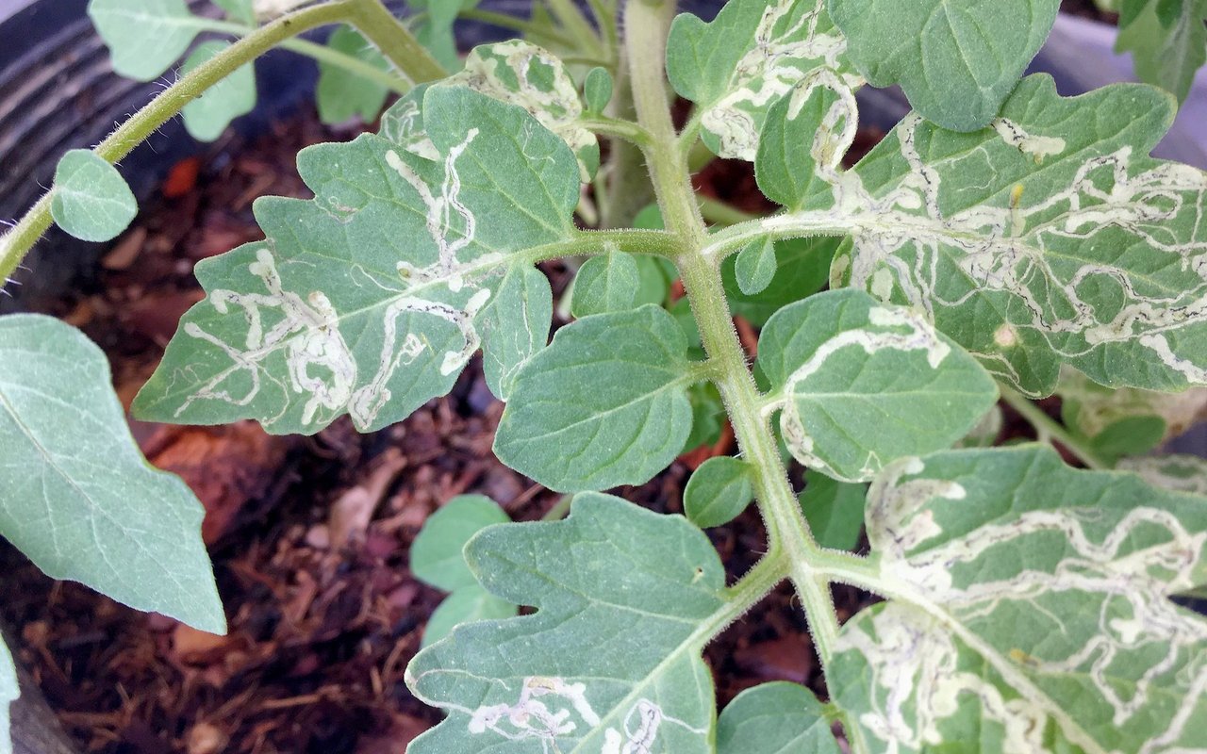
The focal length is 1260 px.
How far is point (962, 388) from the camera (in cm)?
15.6
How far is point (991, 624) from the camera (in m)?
0.150
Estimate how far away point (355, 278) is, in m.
0.177
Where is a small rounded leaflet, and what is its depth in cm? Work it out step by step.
Pixel: (90, 197)
Endpoints: (63, 155), (116, 237)
Span in the image = √((116 - 63)² + (237 - 155)²) = 98 px
Physical span ≈ 1.3 cm
Distance from the camera = focal length × physical span / span in the image = 1260 × 1.3 / 98 = 16.7 cm
